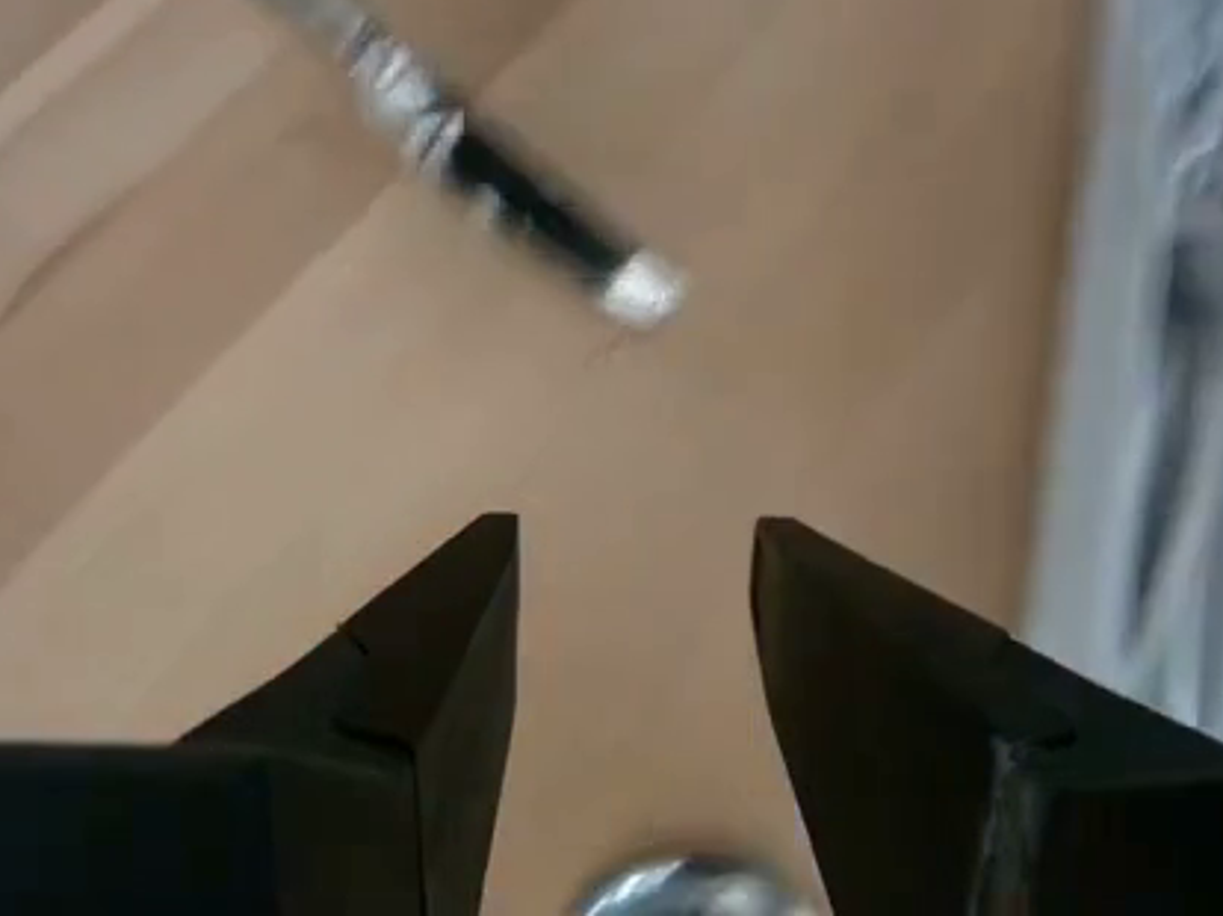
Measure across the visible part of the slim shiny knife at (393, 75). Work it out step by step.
Actual span ≈ 2.3 cm
Opposite edges: (365, 108), (415, 50)
Span in pixels = sqrt((415 - 365)^2 + (108 - 50)^2) = 77 px
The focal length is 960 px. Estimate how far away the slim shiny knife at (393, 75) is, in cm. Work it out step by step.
Distance = focal length * actual span / span in pixels = 960 * 2.3 / 77 = 28.7 cm
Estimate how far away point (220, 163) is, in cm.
26.0
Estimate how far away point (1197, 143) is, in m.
0.269
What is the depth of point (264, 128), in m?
0.263
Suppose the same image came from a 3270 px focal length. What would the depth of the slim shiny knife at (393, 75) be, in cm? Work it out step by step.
Distance = focal length * actual span / span in pixels = 3270 * 2.3 / 77 = 97.7 cm
